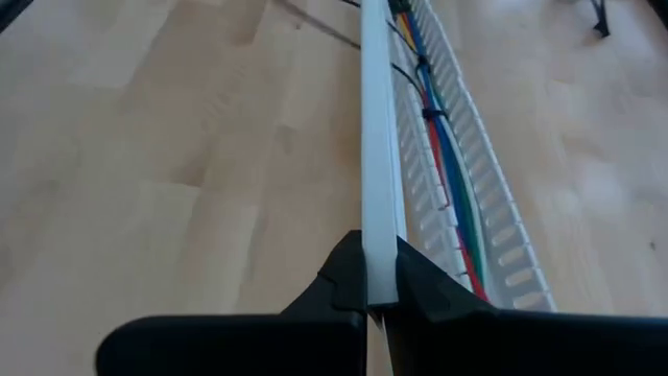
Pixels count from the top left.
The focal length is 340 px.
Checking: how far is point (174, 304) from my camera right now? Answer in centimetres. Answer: 20.2 cm
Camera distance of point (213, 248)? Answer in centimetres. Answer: 22.1 cm
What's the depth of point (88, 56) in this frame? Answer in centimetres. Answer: 28.5 cm
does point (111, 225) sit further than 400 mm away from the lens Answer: no
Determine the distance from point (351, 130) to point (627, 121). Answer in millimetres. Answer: 296 mm
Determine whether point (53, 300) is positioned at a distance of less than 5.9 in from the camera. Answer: no
